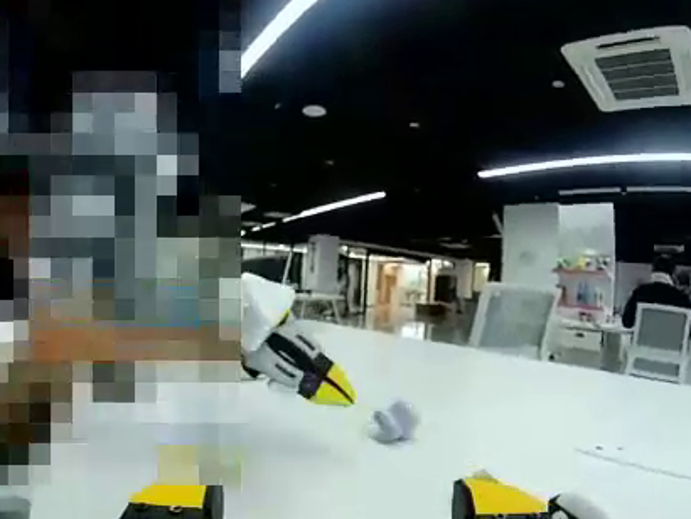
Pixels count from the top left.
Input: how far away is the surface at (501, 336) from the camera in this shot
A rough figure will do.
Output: I'd estimate 148cm.
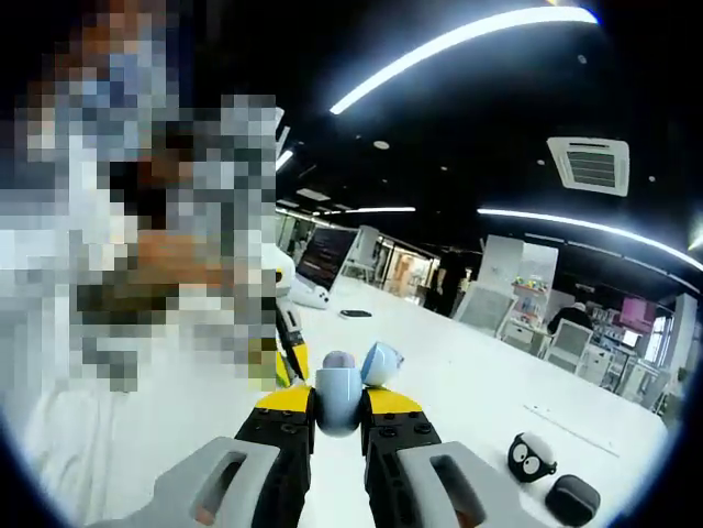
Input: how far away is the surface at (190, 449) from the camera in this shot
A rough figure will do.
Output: I'd estimate 11cm.
